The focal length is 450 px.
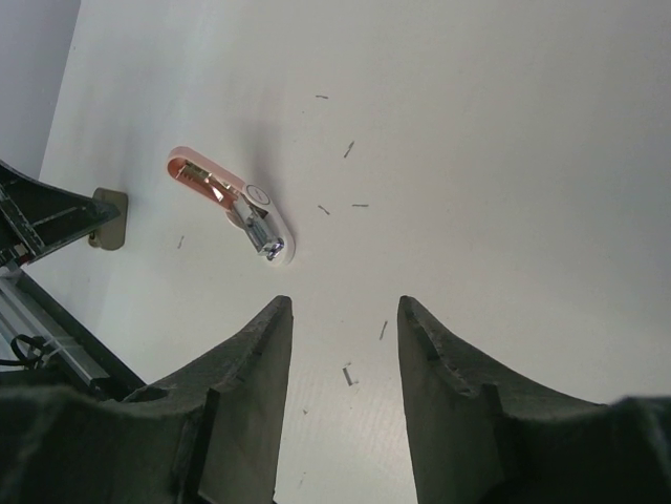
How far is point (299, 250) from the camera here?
1.062 ft

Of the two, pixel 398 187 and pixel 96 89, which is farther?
pixel 96 89

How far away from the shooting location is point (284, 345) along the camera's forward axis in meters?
0.121

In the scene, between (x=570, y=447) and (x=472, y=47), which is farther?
(x=472, y=47)

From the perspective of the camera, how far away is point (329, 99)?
0.321 meters

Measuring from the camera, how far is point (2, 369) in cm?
64.6

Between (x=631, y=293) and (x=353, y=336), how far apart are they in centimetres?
15.4

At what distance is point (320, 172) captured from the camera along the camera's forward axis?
319 millimetres

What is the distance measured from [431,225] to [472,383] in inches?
7.41

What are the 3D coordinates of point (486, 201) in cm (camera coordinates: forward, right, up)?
(24.0, 8.2, 2.7)

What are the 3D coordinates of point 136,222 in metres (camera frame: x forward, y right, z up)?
(0.472, -0.205, 0.031)

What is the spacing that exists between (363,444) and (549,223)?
167 mm

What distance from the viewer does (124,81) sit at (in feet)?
1.731

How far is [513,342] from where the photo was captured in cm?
22.3

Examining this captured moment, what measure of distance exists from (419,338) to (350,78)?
0.251 metres

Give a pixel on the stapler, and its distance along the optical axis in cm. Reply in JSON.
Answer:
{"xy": [231, 205], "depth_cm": 34.1}

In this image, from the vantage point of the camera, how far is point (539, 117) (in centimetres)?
22.8

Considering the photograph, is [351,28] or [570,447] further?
[351,28]
